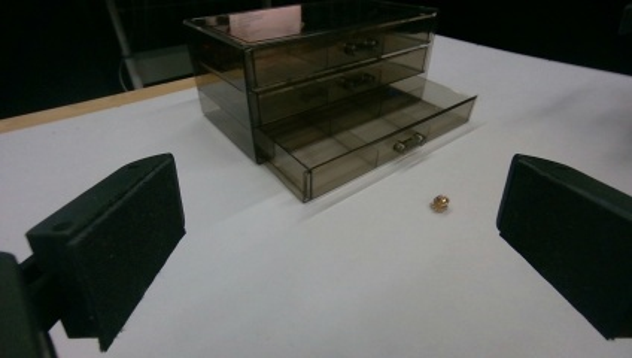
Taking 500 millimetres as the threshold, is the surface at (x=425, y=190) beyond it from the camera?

No

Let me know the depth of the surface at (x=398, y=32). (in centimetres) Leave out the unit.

32.5

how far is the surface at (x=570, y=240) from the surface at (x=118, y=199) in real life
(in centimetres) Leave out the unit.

9.4

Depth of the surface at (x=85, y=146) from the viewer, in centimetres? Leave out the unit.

32.7

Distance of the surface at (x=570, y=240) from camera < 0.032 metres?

No

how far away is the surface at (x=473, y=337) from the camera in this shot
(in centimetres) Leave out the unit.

17.1

